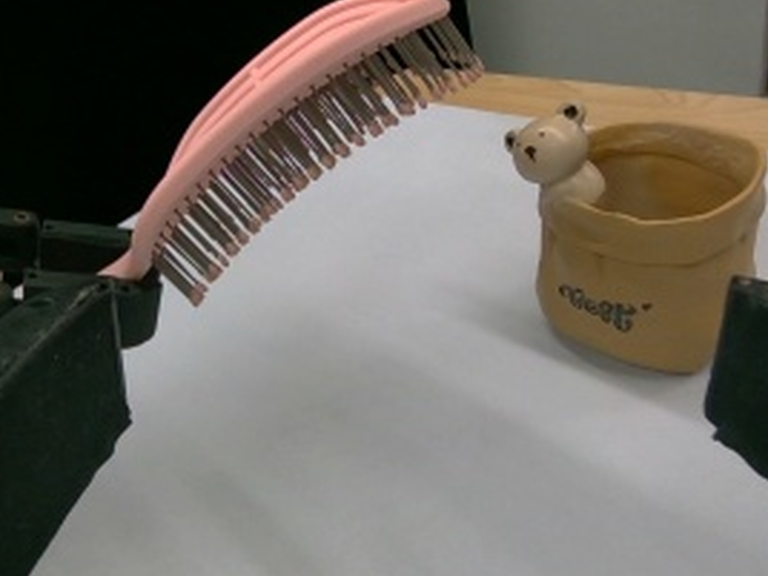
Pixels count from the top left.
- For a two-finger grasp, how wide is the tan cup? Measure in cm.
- 7.4 centimetres
